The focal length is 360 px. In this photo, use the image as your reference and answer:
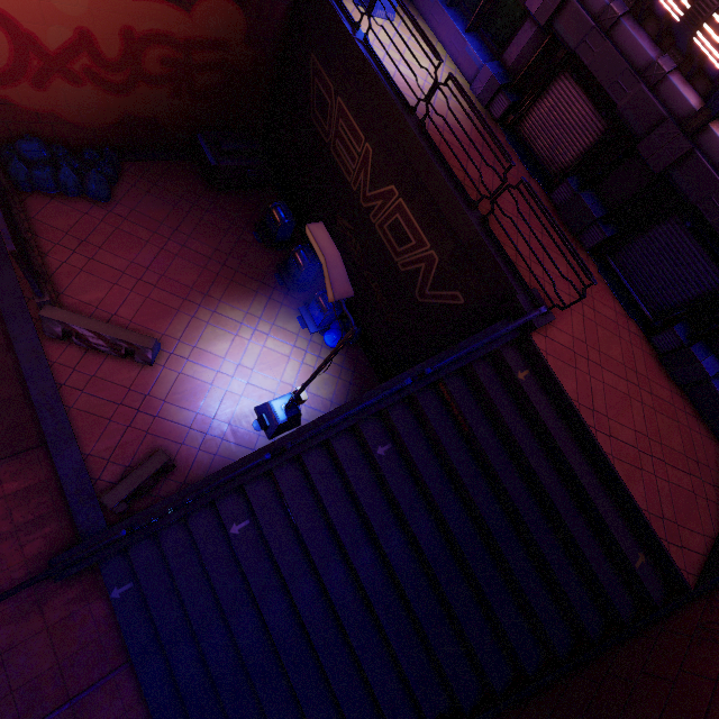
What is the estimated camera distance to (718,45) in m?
7.10

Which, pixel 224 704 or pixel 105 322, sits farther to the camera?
pixel 105 322

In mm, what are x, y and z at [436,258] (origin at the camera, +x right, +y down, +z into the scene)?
(2005, -2620, 9367)

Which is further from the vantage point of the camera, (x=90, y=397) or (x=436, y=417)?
(x=90, y=397)

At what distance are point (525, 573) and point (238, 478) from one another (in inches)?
245

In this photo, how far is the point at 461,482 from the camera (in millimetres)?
7617

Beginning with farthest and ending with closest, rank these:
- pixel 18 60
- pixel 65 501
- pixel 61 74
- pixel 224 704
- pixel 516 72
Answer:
pixel 516 72
pixel 61 74
pixel 18 60
pixel 65 501
pixel 224 704

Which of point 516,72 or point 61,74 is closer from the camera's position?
point 61,74

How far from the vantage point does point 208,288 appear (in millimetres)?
11344

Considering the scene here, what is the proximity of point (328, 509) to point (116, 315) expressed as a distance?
783cm

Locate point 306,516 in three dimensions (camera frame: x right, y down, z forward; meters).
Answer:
(-1.15, 3.38, 7.74)

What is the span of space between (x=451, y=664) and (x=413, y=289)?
28.5ft

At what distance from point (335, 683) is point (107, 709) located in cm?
452

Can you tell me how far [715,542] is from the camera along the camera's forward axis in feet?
25.6

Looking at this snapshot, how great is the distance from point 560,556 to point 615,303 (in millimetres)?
6945

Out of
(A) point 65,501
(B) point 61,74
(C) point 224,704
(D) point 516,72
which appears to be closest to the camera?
(C) point 224,704

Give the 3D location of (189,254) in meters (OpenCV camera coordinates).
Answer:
(-5.45, -3.36, 11.52)

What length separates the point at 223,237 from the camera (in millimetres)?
12273

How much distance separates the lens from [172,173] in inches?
489

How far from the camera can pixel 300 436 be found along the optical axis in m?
6.54

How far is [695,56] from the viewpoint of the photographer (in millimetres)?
7836

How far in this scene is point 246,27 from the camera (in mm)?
10492

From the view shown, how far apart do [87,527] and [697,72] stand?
16861mm
